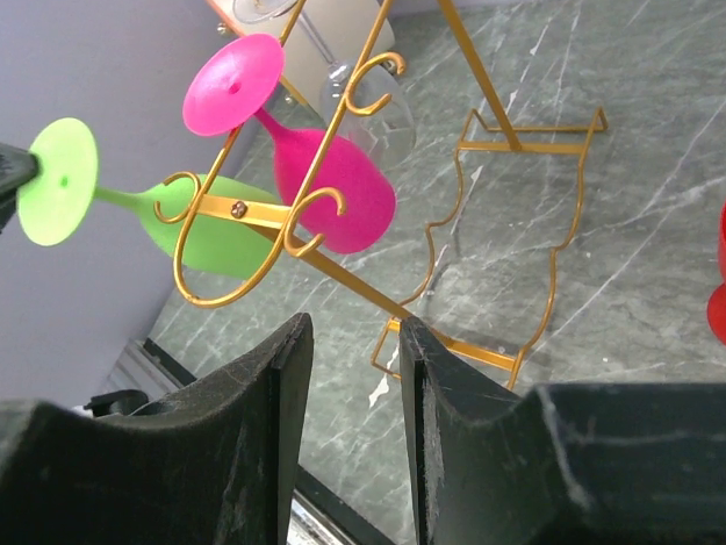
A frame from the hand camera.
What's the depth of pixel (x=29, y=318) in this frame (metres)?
It's about 0.734 metres away.
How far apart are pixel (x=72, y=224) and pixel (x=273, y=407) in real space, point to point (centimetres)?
Just about 21.1 centimetres.
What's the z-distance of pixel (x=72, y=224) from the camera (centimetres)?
Estimated at 24.8 centimetres.
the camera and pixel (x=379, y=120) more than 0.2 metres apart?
Yes
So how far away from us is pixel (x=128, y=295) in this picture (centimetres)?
Estimated at 83.7 centimetres.
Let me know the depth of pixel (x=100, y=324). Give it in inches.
It's 32.1 inches away.
